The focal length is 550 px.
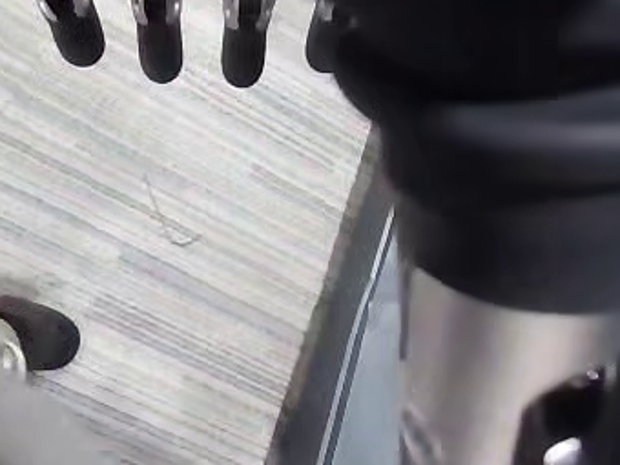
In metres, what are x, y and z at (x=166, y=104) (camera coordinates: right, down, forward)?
(-0.188, -0.169, 0.705)

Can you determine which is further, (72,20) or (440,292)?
(72,20)

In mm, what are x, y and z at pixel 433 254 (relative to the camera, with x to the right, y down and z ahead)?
(17, 3, 84)

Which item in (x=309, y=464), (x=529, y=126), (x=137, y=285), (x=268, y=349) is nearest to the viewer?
(x=529, y=126)

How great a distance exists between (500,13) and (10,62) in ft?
2.300

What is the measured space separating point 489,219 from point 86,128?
655 mm

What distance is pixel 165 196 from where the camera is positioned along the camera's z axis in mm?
675

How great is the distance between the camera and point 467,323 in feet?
0.285

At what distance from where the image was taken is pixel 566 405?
0.093m

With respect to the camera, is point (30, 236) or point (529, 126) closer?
point (529, 126)

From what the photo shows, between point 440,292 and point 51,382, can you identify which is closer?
point 440,292

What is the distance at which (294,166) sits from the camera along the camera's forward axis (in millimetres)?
772

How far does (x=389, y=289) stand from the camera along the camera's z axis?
63.4 centimetres

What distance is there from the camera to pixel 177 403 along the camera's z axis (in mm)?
626

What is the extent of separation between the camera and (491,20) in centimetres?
6.0

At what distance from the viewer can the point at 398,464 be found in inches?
22.94

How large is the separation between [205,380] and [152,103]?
1.165ft

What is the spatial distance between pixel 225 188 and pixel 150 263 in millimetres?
142

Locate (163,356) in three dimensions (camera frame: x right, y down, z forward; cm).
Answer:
(-17.0, 14.3, 63.0)

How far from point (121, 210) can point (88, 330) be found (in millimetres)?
146

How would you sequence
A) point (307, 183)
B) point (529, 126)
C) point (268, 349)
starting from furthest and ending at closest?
point (307, 183)
point (268, 349)
point (529, 126)

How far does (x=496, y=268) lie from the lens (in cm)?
8.0

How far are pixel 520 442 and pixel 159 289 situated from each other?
58.9cm
